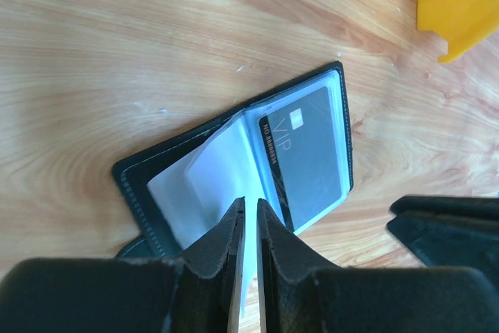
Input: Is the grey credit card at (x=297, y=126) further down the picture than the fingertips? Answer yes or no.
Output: no
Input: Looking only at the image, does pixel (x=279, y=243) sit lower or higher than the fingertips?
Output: lower
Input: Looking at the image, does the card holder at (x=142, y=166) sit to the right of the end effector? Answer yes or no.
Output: no
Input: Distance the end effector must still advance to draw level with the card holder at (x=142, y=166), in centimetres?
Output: ~0.5cm
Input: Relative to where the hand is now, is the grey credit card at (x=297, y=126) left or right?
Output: right
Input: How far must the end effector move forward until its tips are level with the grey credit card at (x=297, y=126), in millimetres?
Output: ~51mm
